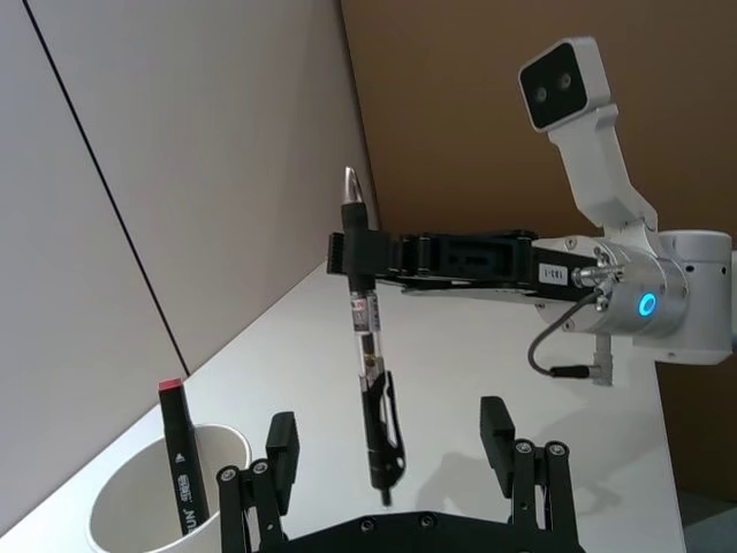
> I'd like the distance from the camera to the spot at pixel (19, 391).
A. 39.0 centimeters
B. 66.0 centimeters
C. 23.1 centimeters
A. 39.0 centimeters
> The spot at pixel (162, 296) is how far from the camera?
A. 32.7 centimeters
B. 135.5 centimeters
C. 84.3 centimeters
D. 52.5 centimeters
D. 52.5 centimeters
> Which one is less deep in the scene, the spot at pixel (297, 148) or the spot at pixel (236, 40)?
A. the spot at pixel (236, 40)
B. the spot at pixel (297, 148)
A. the spot at pixel (236, 40)
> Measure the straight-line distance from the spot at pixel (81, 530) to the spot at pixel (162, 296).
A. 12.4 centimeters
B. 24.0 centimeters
B. 24.0 centimeters
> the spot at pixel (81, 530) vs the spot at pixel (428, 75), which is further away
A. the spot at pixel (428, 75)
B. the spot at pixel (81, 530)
A. the spot at pixel (428, 75)
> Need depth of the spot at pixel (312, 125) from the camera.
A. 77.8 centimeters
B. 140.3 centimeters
A. 77.8 centimeters
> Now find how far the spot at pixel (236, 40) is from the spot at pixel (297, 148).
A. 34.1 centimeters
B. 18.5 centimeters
B. 18.5 centimeters
